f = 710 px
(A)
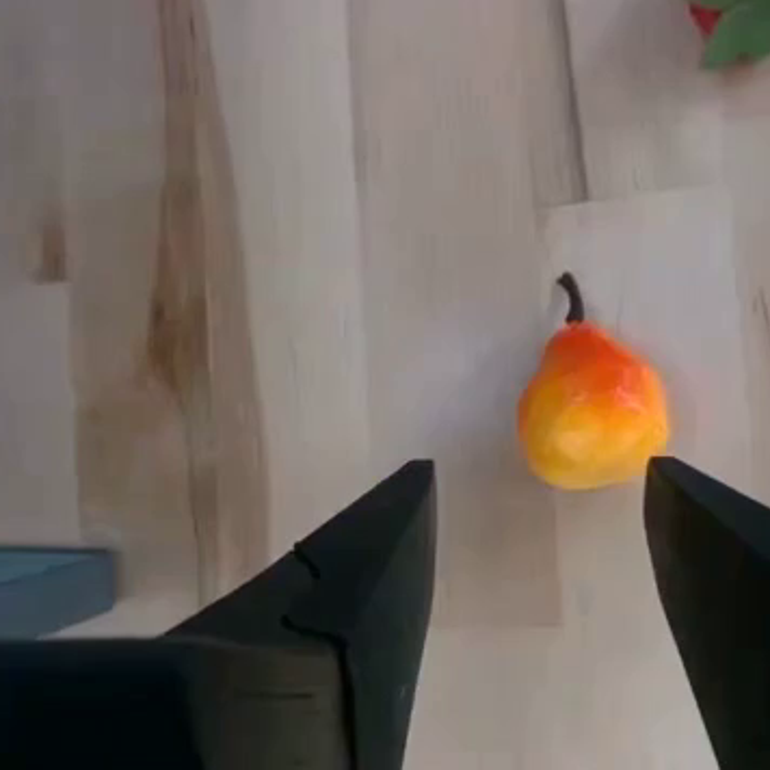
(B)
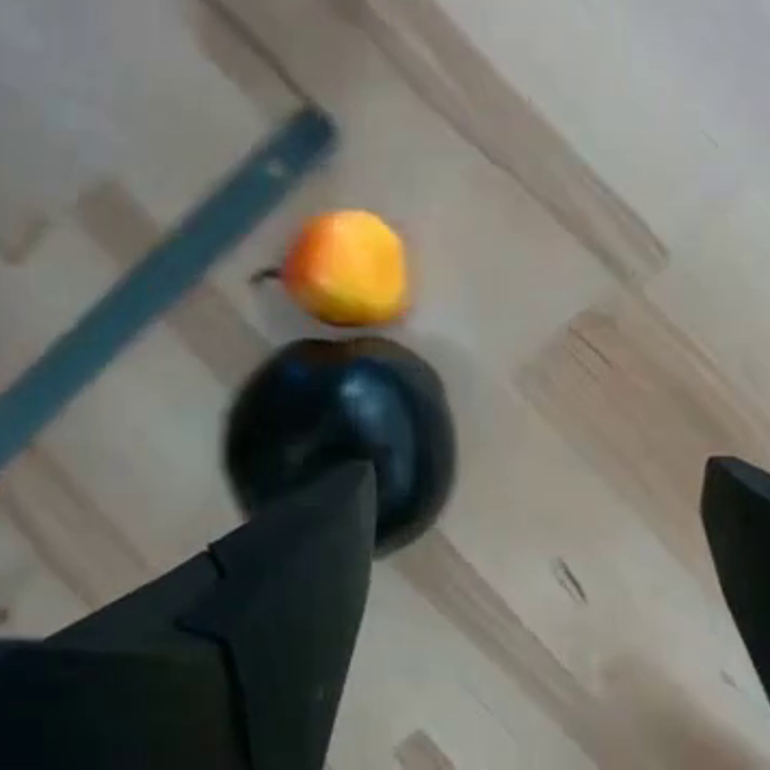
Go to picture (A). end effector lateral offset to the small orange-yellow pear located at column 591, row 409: right 0.3in
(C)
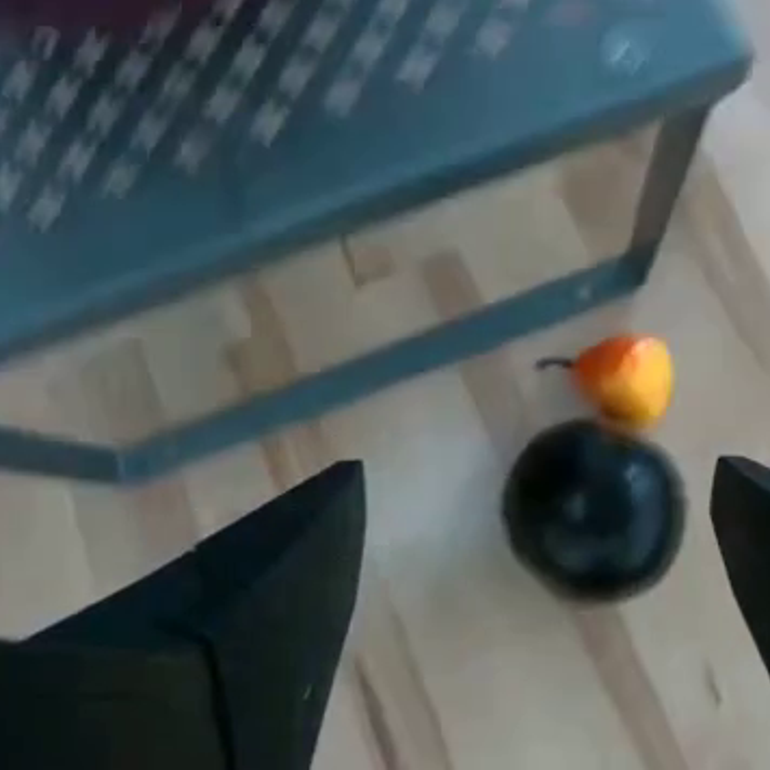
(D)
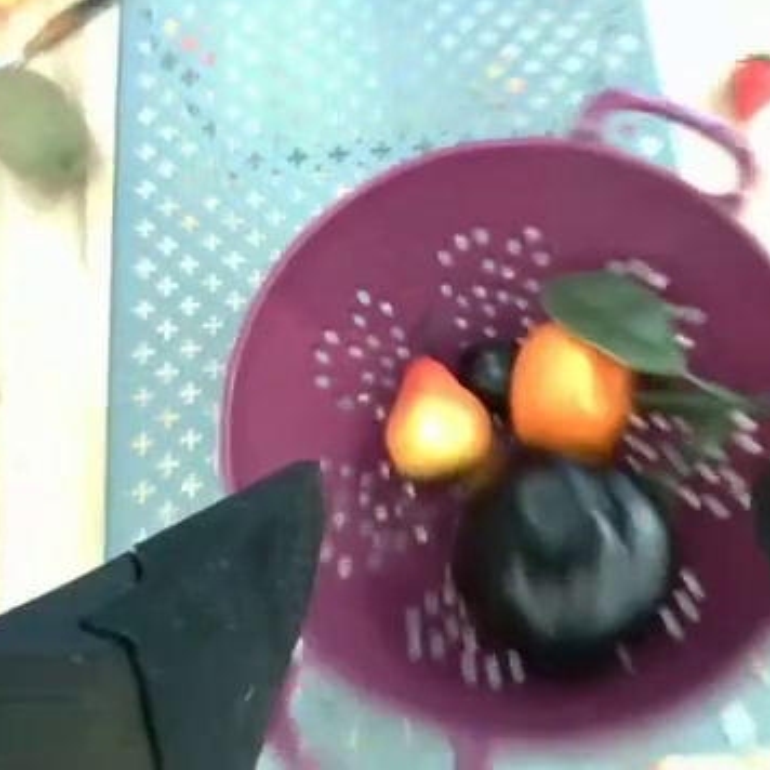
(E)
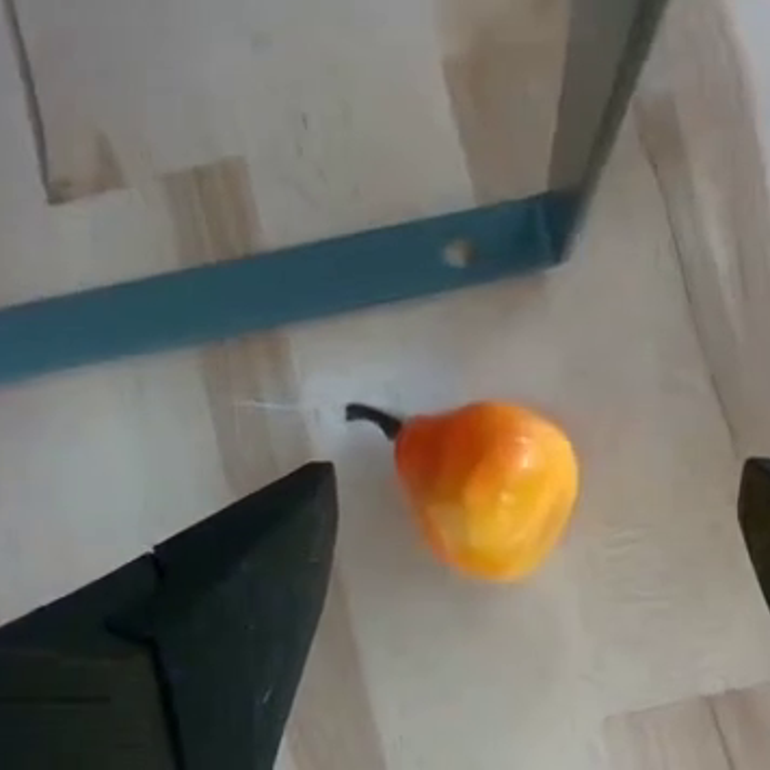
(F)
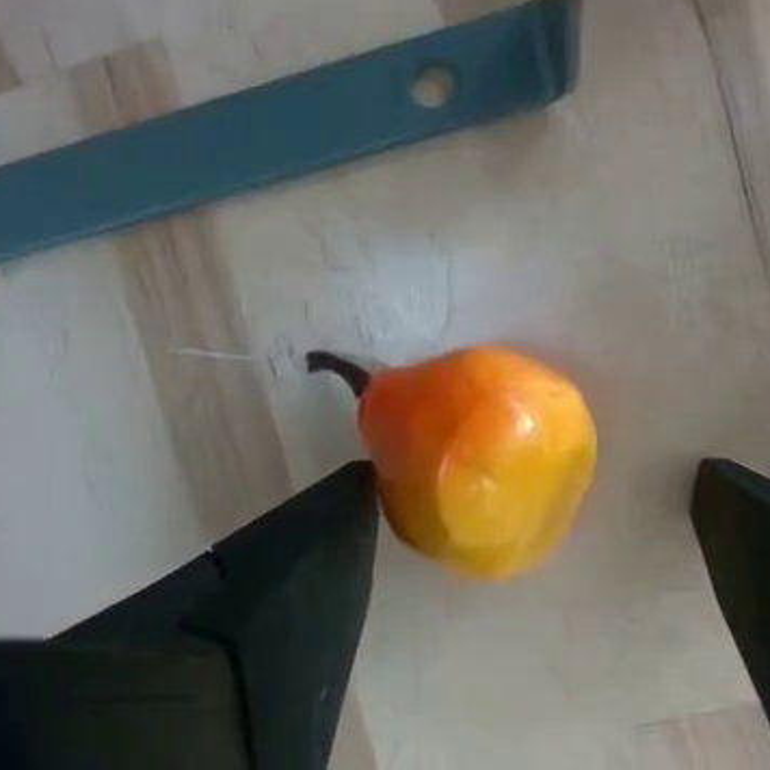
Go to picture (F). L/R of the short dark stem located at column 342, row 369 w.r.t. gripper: left
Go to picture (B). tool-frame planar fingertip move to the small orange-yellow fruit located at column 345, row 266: left 1.8in, up 0.8in
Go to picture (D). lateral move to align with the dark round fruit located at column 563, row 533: right 0.3in
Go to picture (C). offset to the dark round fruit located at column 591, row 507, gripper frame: right 0.7in, down 2.0in, forward 3.3in
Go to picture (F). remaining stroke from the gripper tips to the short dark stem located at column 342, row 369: 0.4in
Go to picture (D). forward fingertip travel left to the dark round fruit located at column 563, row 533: 1.9in
